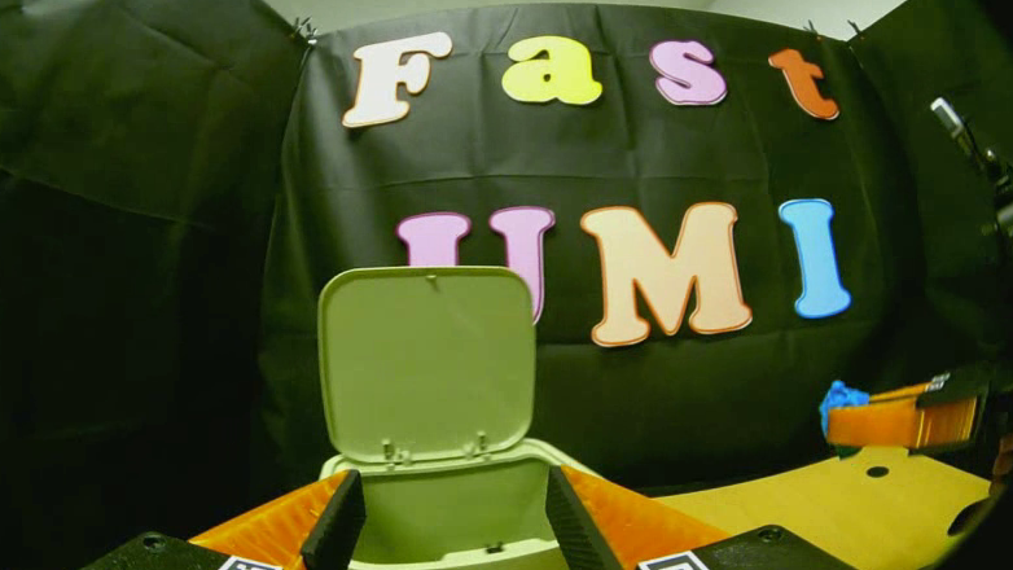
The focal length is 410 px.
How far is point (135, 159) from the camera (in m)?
0.494
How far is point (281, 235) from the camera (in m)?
0.891
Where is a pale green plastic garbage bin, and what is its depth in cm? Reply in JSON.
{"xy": [460, 489], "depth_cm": 34.9}
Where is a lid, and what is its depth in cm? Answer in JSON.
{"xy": [425, 327], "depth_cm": 34.3}
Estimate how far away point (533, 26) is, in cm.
84.7
